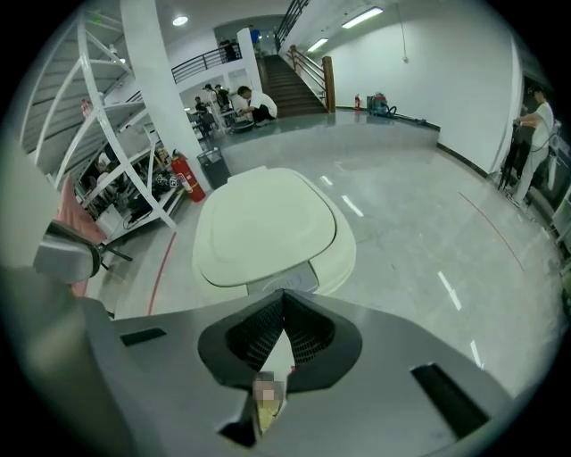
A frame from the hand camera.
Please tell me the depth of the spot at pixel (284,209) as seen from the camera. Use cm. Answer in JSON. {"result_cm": 19.2}
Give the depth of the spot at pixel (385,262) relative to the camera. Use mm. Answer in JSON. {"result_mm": 475}
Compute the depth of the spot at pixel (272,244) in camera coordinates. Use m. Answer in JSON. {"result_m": 0.157}
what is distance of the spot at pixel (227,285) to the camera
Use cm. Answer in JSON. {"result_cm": 12.9}
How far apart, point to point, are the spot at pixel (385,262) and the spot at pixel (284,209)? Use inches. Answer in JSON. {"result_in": 21.0}
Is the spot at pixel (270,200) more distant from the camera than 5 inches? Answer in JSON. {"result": true}
